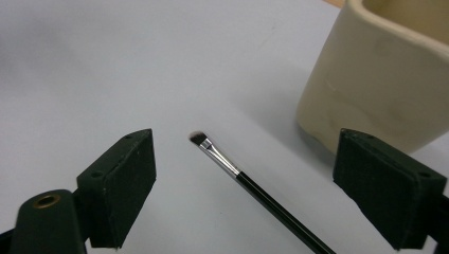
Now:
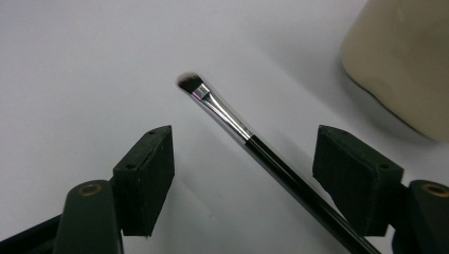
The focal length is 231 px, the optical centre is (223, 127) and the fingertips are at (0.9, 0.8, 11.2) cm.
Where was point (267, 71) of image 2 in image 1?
[249, 127]
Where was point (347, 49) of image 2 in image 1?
[299, 113]
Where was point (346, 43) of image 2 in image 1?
[298, 110]
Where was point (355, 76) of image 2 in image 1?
[306, 130]
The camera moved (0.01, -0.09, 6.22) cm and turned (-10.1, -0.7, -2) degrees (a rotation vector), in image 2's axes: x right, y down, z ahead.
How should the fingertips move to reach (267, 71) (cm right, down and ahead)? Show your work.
Match in image 1: (249, 127)
Lens distortion: small
With the camera's turn undone = (249, 127) rotated by (10.1, 0.7, 2) degrees = (253, 87)
Shift in y = 87 − 71 = 16 px
Pixels from centre = 87 − 127 = -40 px
Depth = (focal length × move down − pixels from centre × move ahead) / shift = (231 × (-0.09) − (-40) × 6.22) / 16 = (-20.79 − (-248.8)) / 16 = 228.01 / 16 = 14.3 cm
Right of the camera = (x − centre x) × depth / focal length = (267 − 223) × 14.3 / 231 = 2.7 cm
Down from the camera = (y − centre y) × depth / focal length = (71 − 127) × 14.3 / 231 = -3.5 cm
Offset = (right, down, depth) − fingertips = (2.7, -3.5, 14.3) − (0.9, 0.8, 11.2) = (1.8, -4.3, 3.1) cm
Between the fingers? no
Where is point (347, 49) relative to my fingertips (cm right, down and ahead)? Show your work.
Match in image 1: (299, 113)
Lens distortion: small
With the camera's turn undone = (299, 113) rotated by (10.1, 0.7, 2) degrees = (305, 74)
Shift in x = 305 − 347 = -42 px
Pixels from centre = 305 − 223 = 82 px
Depth = (focal length × move right − pixels from centre × move ahead) / shift = (231 × 0.01 − 82 × 6.22) / (-42) = (2.31 − 510.04) / (-42) = -507.73 / (-42) = 12.1 cm
Right of the camera ≈ 6.6 cm
Down from the camera ≈ -4.2 cm
Offset = (right, down, depth) − fingertips = (6.6, -4.2, 12.1) − (0.9, 0.8, 11.2) = (5.7, -5.0, 0.9) cm
Between the fingers? no
